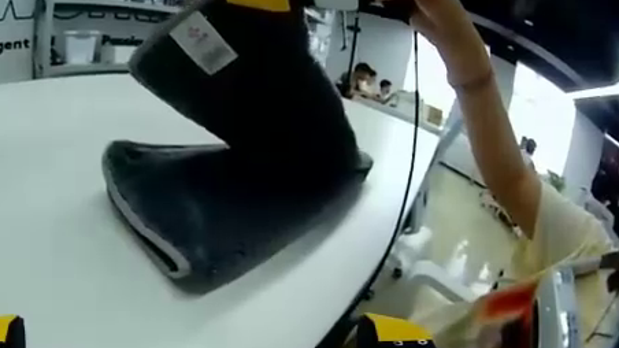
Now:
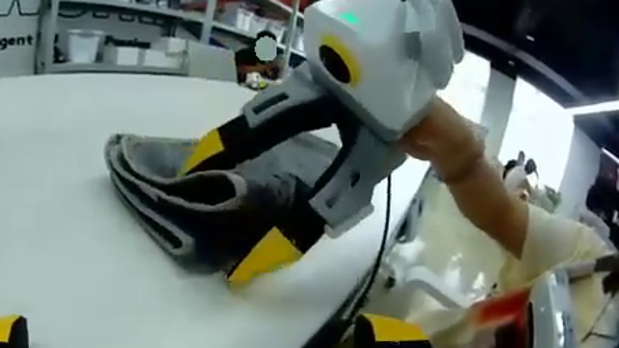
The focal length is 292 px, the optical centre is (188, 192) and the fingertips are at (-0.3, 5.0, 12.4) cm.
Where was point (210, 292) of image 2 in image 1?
[212, 302]
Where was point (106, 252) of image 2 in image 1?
[105, 267]
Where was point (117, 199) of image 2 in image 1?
[114, 212]
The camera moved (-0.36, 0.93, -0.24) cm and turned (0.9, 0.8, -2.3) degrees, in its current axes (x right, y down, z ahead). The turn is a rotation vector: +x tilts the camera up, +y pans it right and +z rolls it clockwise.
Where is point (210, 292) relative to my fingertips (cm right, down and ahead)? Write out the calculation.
Match in image 1: (212, 302)
Lens distortion: too large to triangulate
Depth by eye: about 16.7 cm
Right of the camera: about 1.3 cm
Down from the camera: about 6.0 cm
From the fingertips = (right, down, depth) - fingertips = (1.3, 6.0, 16.7) - (-0.3, 5.0, 12.4) = (1.6, 1.0, 4.3) cm
Would the fingertips close on that exact spot? no
